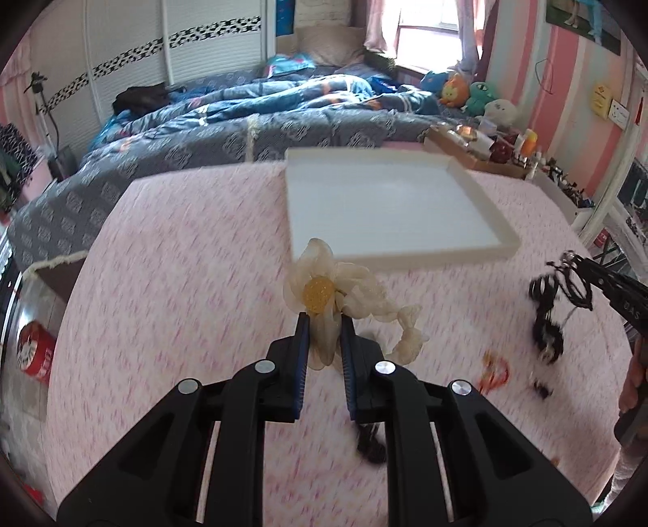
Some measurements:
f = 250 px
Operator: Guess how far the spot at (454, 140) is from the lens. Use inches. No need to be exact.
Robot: ~23 inches.
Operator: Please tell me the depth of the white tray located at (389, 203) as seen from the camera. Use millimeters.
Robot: ~357 millimeters.
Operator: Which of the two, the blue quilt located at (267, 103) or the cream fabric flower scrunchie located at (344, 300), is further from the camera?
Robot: The blue quilt.
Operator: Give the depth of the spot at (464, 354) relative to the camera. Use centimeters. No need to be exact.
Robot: ~22 centimeters.
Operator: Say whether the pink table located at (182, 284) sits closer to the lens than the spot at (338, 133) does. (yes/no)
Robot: Yes.
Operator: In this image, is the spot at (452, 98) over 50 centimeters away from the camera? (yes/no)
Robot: Yes.
